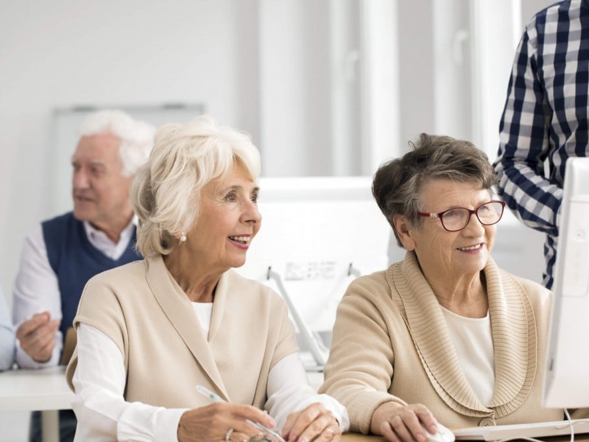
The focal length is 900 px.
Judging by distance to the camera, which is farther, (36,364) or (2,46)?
(2,46)

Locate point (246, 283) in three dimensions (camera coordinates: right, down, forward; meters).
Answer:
(-0.11, 0.14, 2.04)

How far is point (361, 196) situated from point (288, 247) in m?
0.27

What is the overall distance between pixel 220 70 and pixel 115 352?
4.38 metres

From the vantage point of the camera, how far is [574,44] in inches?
95.5

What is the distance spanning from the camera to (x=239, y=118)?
6.00m

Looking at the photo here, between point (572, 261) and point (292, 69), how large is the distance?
4.81 m

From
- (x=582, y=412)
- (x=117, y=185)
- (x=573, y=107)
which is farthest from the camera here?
(x=117, y=185)

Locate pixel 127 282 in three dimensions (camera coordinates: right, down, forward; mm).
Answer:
(-351, 129, 1889)

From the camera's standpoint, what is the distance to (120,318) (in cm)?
182

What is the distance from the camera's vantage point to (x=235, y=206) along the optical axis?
2019 mm

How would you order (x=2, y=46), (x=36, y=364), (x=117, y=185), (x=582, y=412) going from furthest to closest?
(x=2, y=46) > (x=117, y=185) > (x=36, y=364) > (x=582, y=412)

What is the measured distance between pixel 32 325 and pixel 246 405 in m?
1.68

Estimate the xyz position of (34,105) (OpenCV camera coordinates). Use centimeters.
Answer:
(-166, -74, 574)

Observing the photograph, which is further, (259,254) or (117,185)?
(117,185)

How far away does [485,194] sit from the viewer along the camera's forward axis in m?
1.97

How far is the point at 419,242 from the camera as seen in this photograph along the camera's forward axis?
79.4 inches

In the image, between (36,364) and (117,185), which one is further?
(117,185)

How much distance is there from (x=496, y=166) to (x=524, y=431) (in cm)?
113

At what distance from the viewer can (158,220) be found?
1960 millimetres

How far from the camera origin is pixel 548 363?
1398mm

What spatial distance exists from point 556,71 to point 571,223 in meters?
1.20

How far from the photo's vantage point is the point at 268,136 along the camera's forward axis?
5.92m
